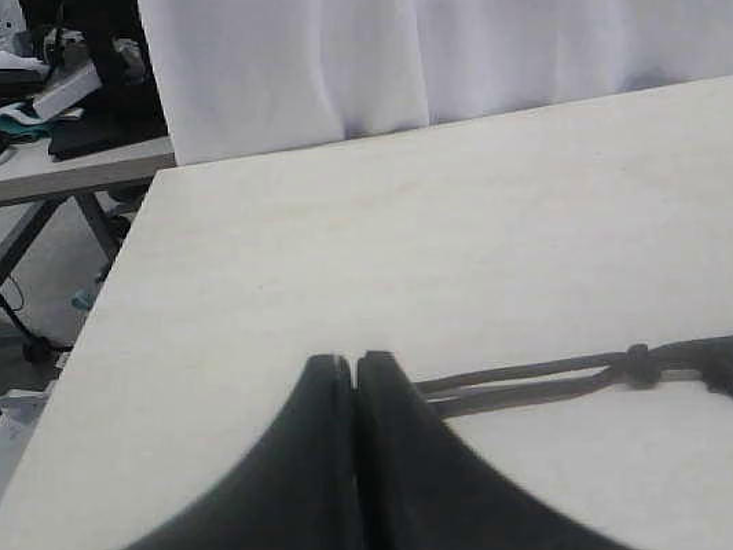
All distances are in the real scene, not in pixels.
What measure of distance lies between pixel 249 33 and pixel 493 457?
0.443 m

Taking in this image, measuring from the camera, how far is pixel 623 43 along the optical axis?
646 millimetres

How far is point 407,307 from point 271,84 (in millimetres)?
304

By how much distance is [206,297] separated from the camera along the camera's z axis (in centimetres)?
48.6

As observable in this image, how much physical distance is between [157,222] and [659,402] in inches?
16.77

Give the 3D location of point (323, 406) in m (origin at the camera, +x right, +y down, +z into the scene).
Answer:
(-0.006, 0.018, 0.094)

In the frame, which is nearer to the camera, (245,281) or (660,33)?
(245,281)

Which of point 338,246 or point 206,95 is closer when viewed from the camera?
point 338,246

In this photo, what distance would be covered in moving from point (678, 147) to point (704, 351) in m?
0.247

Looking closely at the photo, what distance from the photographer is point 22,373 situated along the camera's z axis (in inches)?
59.69

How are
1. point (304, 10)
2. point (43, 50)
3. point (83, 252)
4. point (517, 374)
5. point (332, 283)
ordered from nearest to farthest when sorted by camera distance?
point (517, 374)
point (332, 283)
point (304, 10)
point (43, 50)
point (83, 252)

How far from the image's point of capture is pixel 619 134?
595 mm

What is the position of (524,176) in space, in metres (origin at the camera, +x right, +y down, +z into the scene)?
(0.130, -0.081, 0.559)

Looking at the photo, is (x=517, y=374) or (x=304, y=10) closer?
(x=517, y=374)

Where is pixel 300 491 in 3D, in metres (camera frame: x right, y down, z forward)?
(-0.007, 0.023, 0.072)

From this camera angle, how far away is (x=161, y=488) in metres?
0.350

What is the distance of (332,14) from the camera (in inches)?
23.67

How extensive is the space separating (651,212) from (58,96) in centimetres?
66.6

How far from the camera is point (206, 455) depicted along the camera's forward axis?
0.364 m

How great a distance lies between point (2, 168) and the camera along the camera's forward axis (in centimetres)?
74.1

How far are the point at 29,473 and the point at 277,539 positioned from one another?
1.204 feet

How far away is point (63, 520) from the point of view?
344 millimetres

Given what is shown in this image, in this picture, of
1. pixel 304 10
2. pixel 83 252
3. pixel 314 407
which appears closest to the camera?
pixel 314 407
